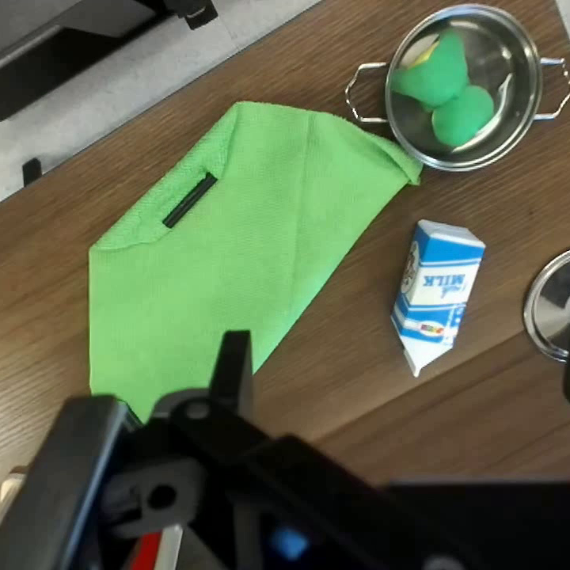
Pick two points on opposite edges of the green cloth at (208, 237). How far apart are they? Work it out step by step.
True size ≈ 13.6 cm
Edges: (151, 188), (299, 314)
Apparent size = √((299 - 151)² + (314 - 188)²) = 194 px
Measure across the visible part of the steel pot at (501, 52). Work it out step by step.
True size ≈ 10.3 cm
Edges: (395, 136), (531, 39)
Apparent size = √((531 - 395)² + (136 - 39)²) = 167 px
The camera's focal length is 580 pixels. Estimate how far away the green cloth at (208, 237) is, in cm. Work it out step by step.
Depth = focal length × true size / apparent size = 580 × 13.6 / 194 = 40.7 cm
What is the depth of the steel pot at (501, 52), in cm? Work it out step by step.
Depth = focal length × true size / apparent size = 580 × 10.3 / 167 = 35.8 cm
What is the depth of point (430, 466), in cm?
49.1
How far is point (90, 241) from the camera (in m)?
0.411
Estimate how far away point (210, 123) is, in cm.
38.8
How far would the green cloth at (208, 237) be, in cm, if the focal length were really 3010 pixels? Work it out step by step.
Depth = focal length × true size / apparent size = 3010 × 13.6 / 194 = 211.0 cm
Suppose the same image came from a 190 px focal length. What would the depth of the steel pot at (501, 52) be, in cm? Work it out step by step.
Depth = focal length × true size / apparent size = 190 × 10.3 / 167 = 11.7 cm
